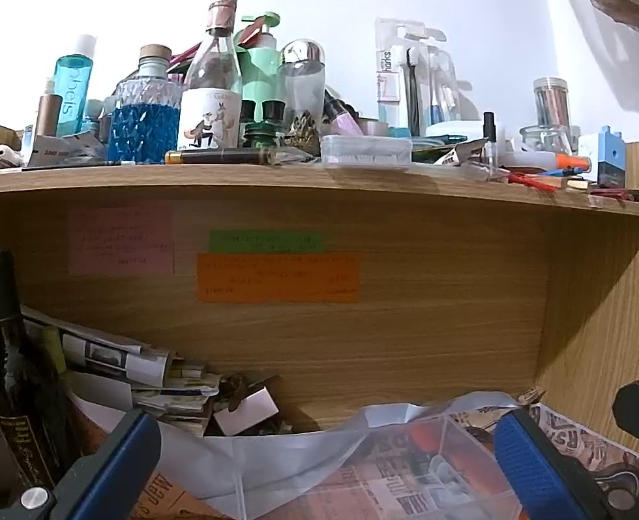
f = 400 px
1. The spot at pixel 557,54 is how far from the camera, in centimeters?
About 54.4 cm.
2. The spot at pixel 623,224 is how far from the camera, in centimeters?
About 40.2 cm.
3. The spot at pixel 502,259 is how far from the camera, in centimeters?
About 54.7 cm.
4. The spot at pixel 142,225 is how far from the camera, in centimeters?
About 46.0 cm.
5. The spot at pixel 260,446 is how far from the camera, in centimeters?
About 40.2 cm.
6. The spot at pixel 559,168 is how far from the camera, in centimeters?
About 35.3 cm.
